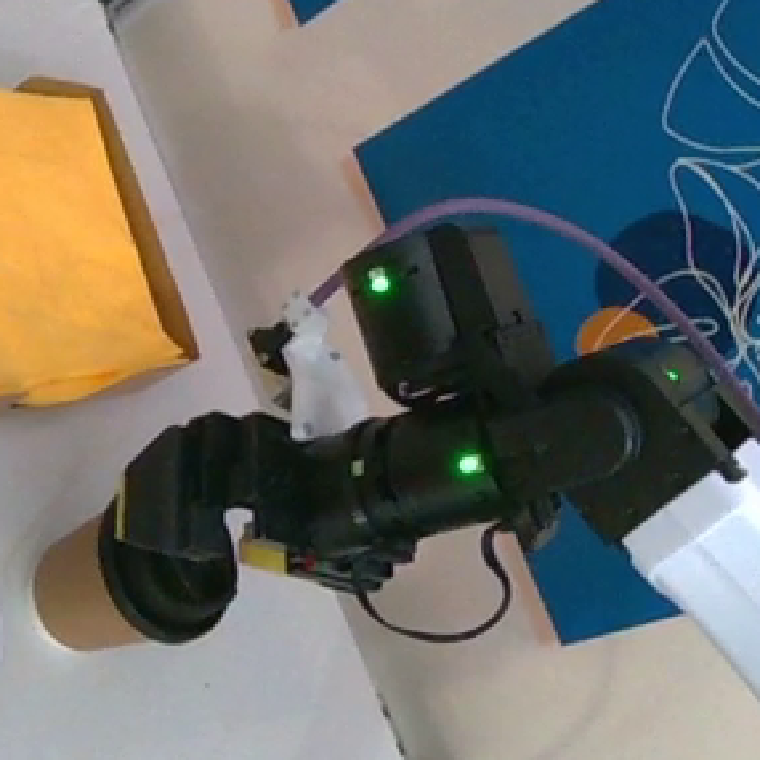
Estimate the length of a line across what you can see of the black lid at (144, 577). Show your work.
Actual size ≈ 7.2 cm
Endpoints: (100, 557), (221, 612)
Apparent size = √((221 - 100)² + (612 - 557)²) = 133 px
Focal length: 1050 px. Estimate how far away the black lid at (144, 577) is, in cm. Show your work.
Depth = focal length · actual size / apparent size = 1050 · 7.2 / 133 = 56.8 cm
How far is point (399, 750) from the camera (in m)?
0.80
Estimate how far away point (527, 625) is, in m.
0.80
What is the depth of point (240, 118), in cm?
89.2
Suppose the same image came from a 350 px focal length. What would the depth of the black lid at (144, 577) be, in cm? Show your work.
Depth = focal length · actual size / apparent size = 350 · 7.2 / 133 = 18.9 cm
